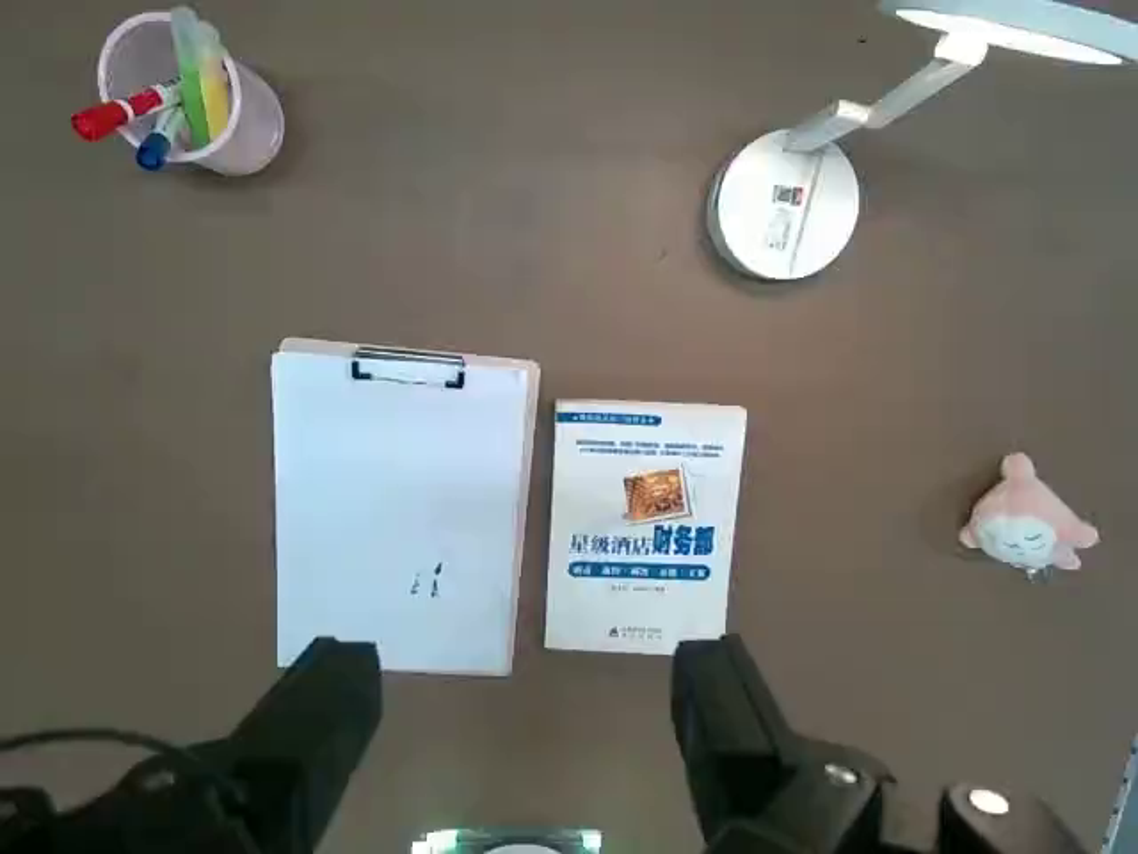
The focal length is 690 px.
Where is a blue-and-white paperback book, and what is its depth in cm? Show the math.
Location: (646, 472)
Opposite edges: (552, 523), (733, 532)
Apparent size = √((733 - 552)² + (532 - 523)²) = 181 px
Physical size ≈ 16.7 cm
Distance = focal length × physical size / apparent size = 690 × 16.7 / 181 = 63.7 cm
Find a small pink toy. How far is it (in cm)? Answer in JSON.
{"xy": [1021, 523], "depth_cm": 60.1}
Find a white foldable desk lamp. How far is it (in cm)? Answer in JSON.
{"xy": [785, 203], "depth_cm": 55.5}
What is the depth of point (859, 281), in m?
0.60
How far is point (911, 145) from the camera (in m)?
0.58
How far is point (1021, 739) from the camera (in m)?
0.73
